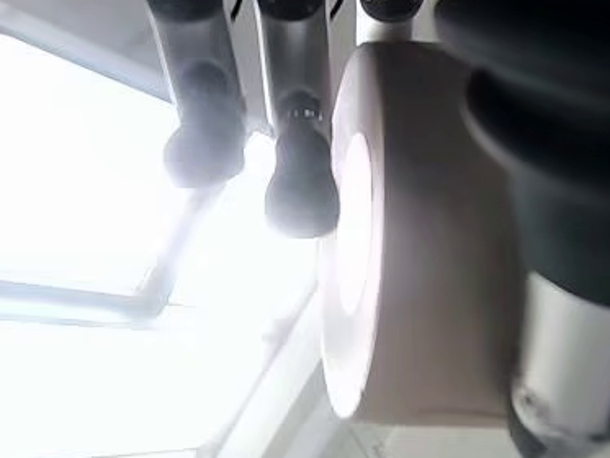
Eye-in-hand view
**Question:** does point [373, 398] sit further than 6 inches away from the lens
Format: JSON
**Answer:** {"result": false}

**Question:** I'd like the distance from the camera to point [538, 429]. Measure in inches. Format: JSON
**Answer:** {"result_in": 3.2}

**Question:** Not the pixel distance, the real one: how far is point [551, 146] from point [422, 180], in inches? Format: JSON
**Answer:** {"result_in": 1.5}

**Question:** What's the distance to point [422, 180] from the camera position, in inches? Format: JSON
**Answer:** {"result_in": 3.6}

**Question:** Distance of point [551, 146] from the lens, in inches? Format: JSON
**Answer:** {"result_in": 2.1}

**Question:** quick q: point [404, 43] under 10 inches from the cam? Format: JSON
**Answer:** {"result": true}

